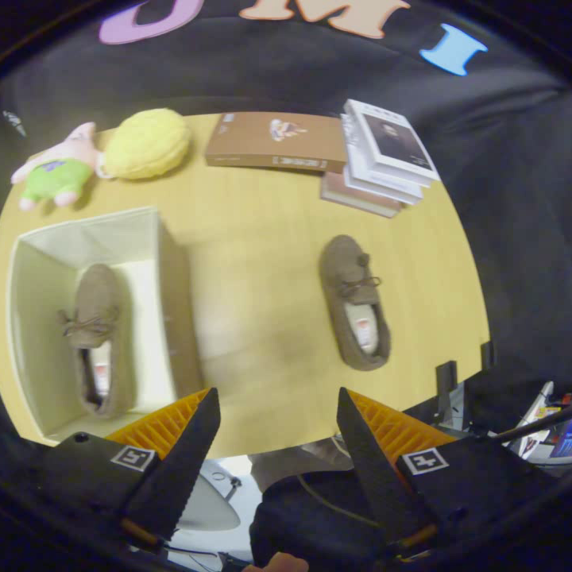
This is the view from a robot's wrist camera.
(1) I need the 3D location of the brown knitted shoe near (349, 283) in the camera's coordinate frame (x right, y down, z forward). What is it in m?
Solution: (0.082, -0.021, 0.354)
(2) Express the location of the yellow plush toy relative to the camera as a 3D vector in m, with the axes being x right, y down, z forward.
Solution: (-0.233, -0.284, 0.306)
